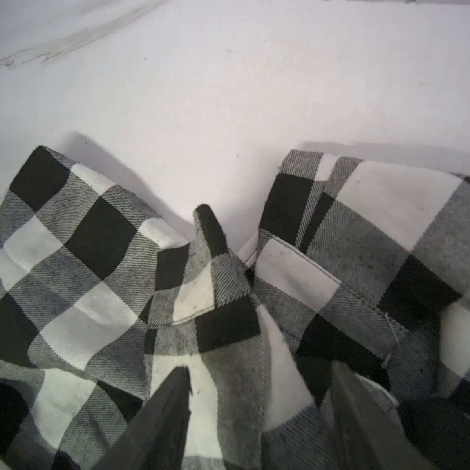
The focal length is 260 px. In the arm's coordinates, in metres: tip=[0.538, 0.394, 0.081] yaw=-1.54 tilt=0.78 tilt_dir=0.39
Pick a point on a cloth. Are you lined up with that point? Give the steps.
Cloth: pixel (416, 275)
Spot straight below the gripper: (256, 377)
Error right in the picture ≈ 0.062 m
Error up in the picture ≈ 0.034 m
Picture right, in the arm's axes = (cos(yaw), sin(yaw)) = (cos(-1.54), sin(-1.54)) = (0.031, -1.000)
Picture up, in the arm's axes = (-sin(yaw), cos(yaw)) = (1.000, 0.031)
Move = error right × picture right + error up × picture up = 0.062 × (0.031, -1.000) + 0.034 × (1.000, 0.031) = (0.036, -0.061) m
Target = tip + move = (0.538, 0.394) + (0.036, -0.061) = (0.574, 0.333) m
Distance to move = √(0.036² + (-0.061)²) = 0.071 m
Lined up (within 0.02 m)? 0.071 ≥ 0.02, so no
